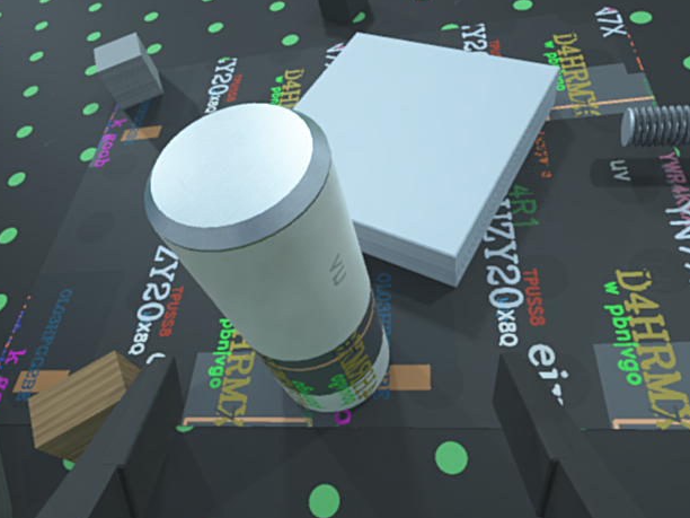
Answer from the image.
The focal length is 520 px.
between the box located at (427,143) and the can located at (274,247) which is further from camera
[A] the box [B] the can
A

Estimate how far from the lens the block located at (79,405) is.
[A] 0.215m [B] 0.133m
A

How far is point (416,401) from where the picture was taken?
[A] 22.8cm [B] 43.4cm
A

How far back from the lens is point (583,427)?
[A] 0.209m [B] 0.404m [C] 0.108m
A

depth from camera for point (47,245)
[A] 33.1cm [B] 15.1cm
A

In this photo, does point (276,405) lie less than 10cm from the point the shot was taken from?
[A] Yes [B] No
B

